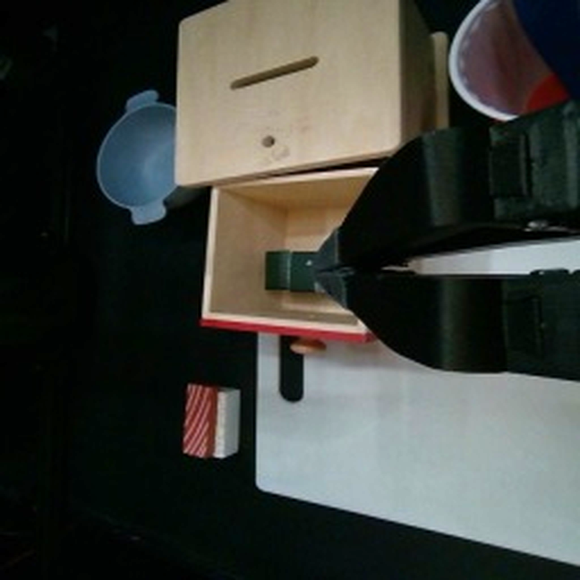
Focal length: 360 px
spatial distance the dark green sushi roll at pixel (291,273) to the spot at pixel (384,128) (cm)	14.3
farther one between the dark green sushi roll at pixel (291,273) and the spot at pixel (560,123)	dark green sushi roll at pixel (291,273)
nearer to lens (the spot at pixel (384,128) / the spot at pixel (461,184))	spot at pixel (461,184)
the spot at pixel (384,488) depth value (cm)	32.7
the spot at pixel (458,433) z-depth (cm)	30.3
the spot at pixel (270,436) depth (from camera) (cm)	38.4
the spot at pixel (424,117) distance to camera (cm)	28.1
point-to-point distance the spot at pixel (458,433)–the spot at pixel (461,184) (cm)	28.6
